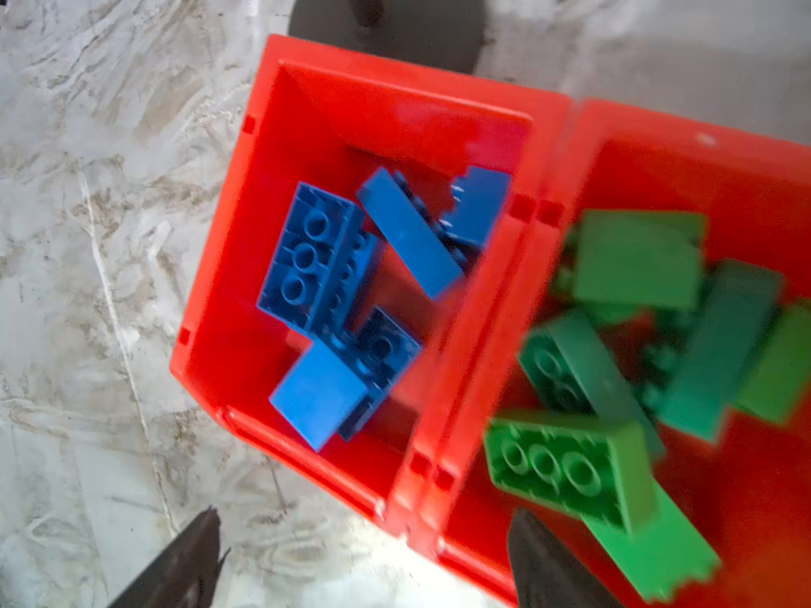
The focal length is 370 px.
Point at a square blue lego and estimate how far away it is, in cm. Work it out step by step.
Position in the image: (398, 215)
Edge pixels: (371, 177), (451, 285)
Span in the image = sqrt((451 - 371)**2 + (285 - 177)**2) = 134 px
Physical span ~ 6.4 cm
Distance = focal length * physical span / span in the image = 370 * 6.4 / 134 = 17.7 cm
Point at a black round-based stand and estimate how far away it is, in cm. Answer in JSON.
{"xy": [432, 32], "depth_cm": 18.8}
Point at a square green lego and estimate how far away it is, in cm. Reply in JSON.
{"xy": [569, 462], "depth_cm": 13.9}
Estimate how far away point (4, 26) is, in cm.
32.3
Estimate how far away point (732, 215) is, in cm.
12.2
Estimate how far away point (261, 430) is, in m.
0.19
